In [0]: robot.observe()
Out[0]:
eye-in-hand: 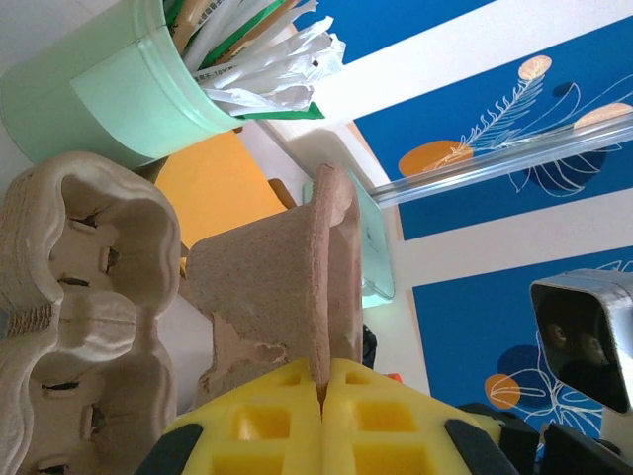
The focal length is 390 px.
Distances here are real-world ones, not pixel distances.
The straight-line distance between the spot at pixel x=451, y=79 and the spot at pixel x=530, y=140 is 28cm.
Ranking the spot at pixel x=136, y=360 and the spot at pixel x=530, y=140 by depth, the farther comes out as the spot at pixel x=530, y=140.
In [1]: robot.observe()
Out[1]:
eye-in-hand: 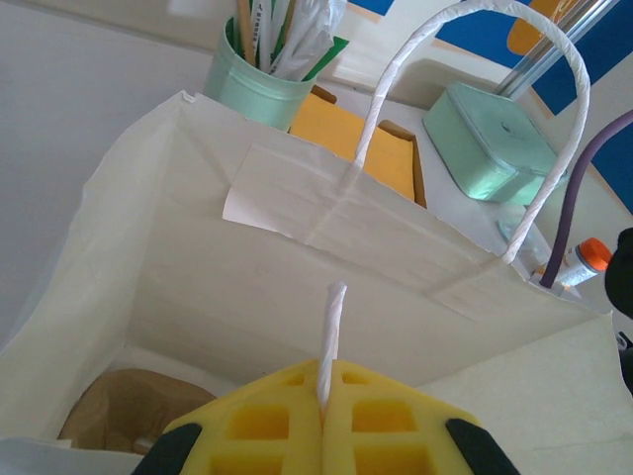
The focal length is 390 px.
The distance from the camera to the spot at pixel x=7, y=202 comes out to 34cm.
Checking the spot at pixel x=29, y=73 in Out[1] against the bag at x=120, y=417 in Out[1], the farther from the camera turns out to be the spot at pixel x=29, y=73 in Out[1].
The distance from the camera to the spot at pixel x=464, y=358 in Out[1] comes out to 23cm.
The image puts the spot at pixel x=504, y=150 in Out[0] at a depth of 84cm.
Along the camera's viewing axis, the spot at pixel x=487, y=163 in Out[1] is 67cm out.
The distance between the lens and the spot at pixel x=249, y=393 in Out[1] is 7cm.
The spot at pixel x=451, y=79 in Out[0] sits 64cm from the camera.
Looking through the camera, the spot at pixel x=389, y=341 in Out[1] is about 23cm away.
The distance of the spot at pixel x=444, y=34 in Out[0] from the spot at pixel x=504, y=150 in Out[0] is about 37cm.
